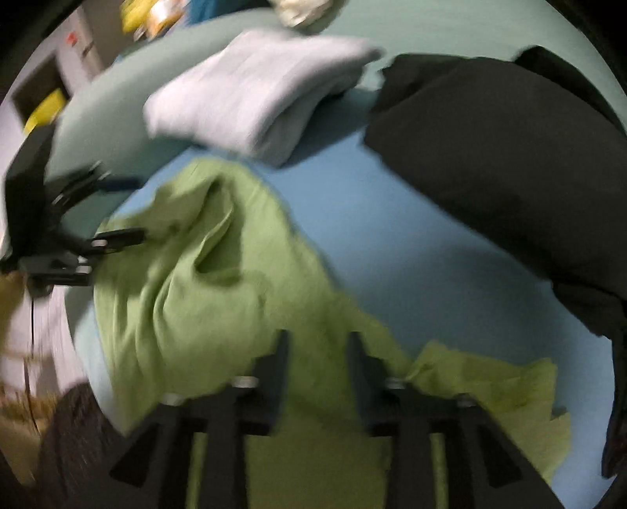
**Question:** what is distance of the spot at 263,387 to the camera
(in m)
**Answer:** Close to 0.076 metres.

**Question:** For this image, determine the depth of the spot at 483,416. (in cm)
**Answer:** 5.3 centimetres, roughly.

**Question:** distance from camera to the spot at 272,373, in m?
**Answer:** Around 0.082 metres.

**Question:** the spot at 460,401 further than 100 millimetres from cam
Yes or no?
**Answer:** No

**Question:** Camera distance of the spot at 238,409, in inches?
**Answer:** Looks like 2.5 inches.

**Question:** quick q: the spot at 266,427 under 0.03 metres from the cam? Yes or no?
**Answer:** No

